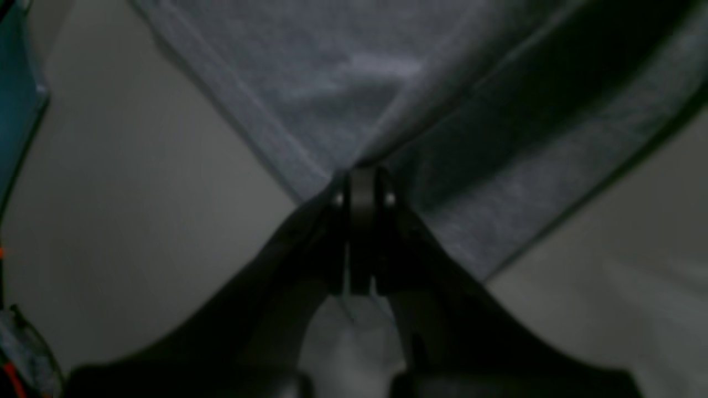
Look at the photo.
Operator: Which is the more distant of point <376, 381> and point <166, 289>?
Robot: point <166, 289>
Operator: Where in the image do you see any fabric, and how far from the camera (in centimeters)?
Robot: <342, 83>, 16 centimeters
Operator: How far from the camera would you say point <331, 328> is, in centimeters? No need to be exact.
Robot: ~17 centimeters
